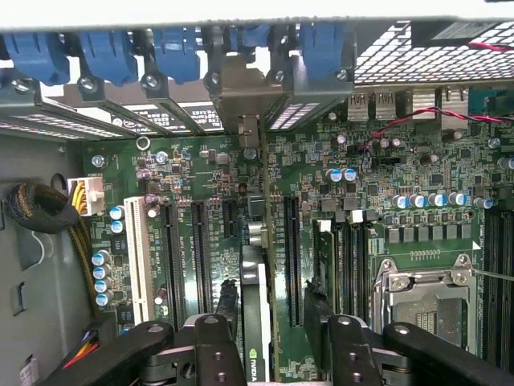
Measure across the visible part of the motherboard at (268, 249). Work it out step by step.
True size ~ 26.9 cm
Opposite edges: (98, 270), (484, 224)
Apparent size = sqrt((484 - 98)**2 + (270 - 224)**2) = 389 px
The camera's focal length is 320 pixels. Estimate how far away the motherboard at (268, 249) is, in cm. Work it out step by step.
Depth = focal length * true size / apparent size = 320 * 26.9 / 389 = 22.1 cm
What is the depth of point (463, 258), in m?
0.23
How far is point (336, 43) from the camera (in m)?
0.09
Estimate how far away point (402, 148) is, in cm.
21.6
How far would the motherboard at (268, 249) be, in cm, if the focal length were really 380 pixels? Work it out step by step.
Depth = focal length * true size / apparent size = 380 * 26.9 / 389 = 26.3 cm
